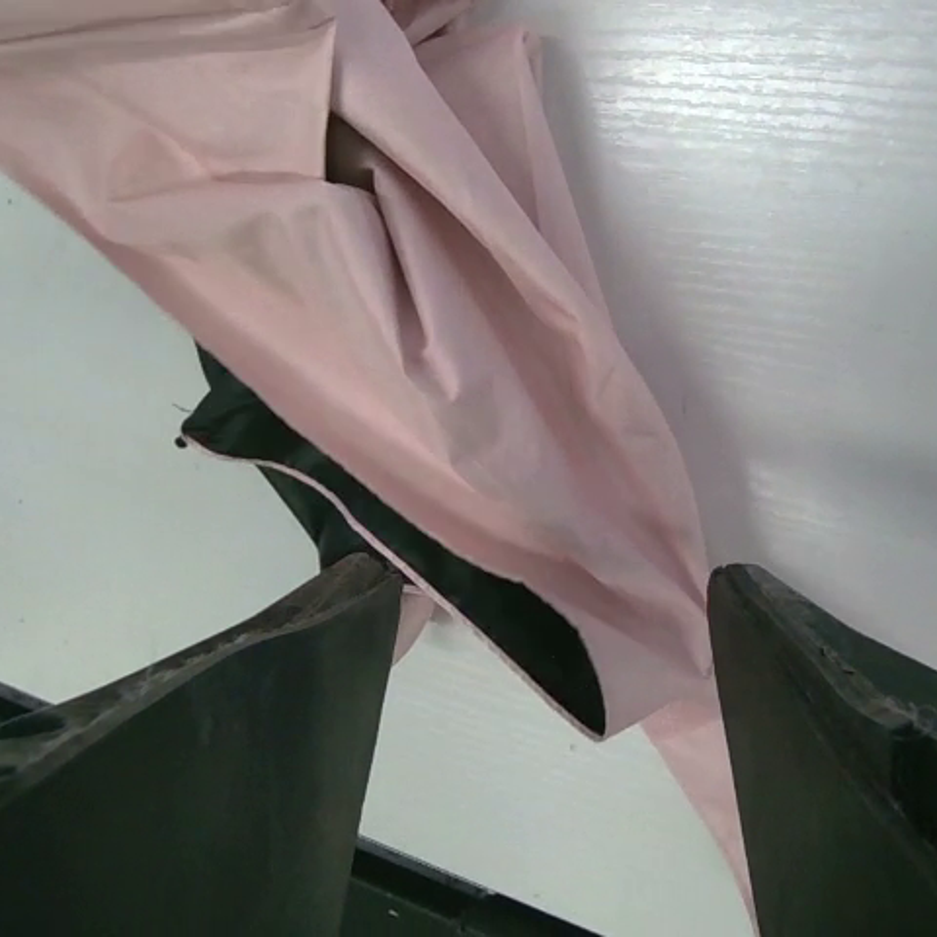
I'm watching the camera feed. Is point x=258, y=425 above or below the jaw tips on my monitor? Above
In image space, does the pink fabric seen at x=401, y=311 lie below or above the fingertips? Above
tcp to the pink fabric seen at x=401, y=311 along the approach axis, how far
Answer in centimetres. 4.8 centimetres
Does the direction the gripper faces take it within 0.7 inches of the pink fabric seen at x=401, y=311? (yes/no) No
